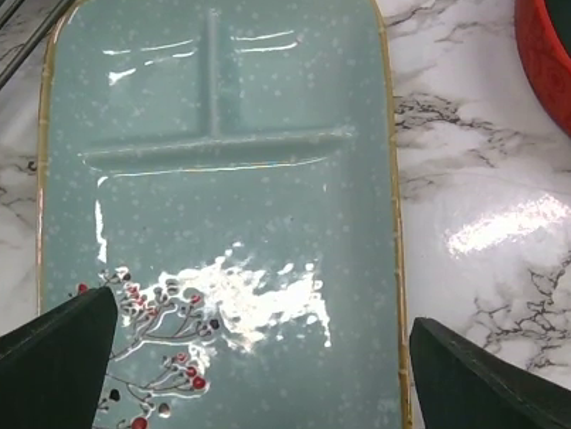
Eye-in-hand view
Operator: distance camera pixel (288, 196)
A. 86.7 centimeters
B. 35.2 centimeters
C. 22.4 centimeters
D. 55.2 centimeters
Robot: C
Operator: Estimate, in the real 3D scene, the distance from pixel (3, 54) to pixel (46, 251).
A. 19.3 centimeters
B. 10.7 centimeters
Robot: B
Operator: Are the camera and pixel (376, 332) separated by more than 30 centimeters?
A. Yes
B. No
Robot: B
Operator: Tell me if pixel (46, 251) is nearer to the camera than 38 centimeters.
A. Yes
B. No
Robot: A
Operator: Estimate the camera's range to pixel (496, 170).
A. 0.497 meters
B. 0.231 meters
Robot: B
